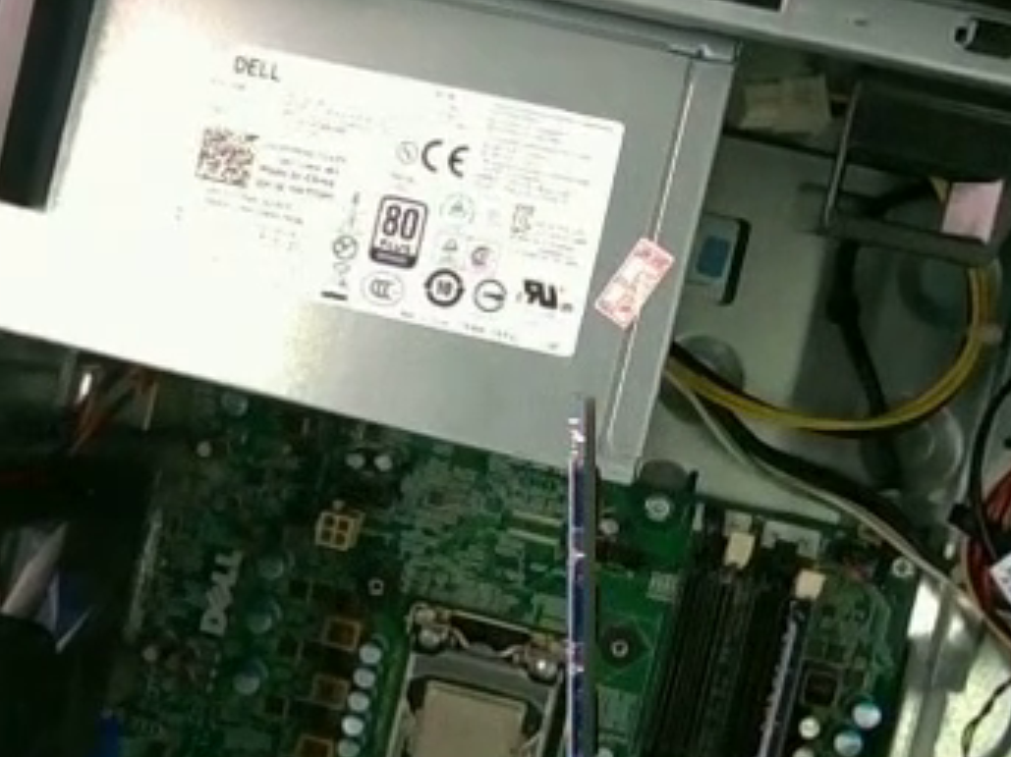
How wide is the white printed label at pixel (364, 192), so I know how far to open the claw?
4.2 cm.

What's the biggest dimension of the white printed label at pixel (364, 192)?
7.7 cm.

What's the range from the camera to the motherboard?
34.8 cm.

Give the 3D distance separating the motherboard at pixel (337, 681) and the white printed label at pixel (364, 192).
18.7 cm.

